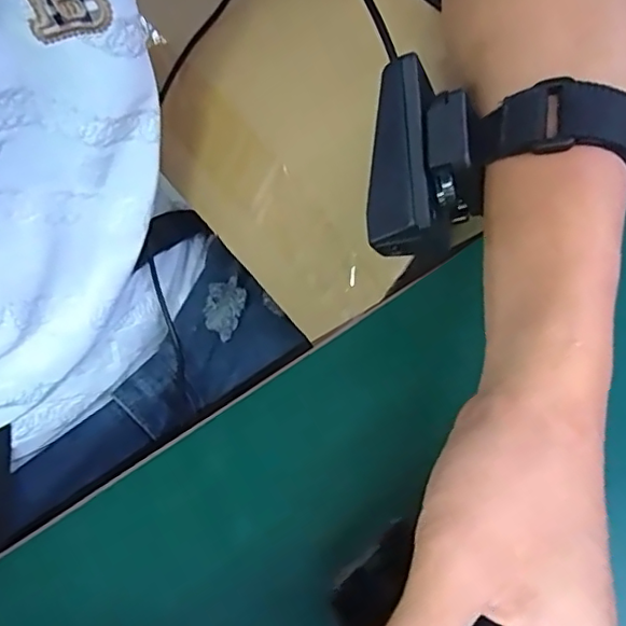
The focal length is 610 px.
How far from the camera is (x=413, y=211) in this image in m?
0.220

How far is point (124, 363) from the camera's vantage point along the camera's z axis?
405 millimetres

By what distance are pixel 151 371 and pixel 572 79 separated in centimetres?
29.9

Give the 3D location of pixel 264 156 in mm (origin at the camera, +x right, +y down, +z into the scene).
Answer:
(-28, -91, 370)

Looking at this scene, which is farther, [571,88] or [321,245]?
[321,245]

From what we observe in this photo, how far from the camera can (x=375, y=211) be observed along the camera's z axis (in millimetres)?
237

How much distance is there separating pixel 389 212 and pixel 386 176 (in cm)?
1.5

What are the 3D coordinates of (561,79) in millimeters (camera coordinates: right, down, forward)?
(84, -79, 207)

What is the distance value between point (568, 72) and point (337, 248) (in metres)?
0.163

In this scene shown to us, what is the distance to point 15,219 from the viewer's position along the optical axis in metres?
0.338

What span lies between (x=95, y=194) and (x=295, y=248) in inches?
4.58

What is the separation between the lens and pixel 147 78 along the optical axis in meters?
0.327

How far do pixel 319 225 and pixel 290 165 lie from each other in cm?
3.9

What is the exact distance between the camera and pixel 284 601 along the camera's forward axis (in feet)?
0.799

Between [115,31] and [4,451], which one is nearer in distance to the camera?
[115,31]

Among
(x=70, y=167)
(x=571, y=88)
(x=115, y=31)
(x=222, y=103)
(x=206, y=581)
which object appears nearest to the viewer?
(x=571, y=88)

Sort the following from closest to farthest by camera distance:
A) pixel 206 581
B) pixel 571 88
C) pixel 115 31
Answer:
pixel 571 88
pixel 206 581
pixel 115 31

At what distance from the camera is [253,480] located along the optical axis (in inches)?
10.61

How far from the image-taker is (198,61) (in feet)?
1.285

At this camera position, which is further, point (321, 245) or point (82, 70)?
point (321, 245)

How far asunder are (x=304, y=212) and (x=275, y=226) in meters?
0.024

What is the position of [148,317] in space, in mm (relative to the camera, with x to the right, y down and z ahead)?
(-110, 4, 420)

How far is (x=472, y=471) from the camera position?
0.163 meters
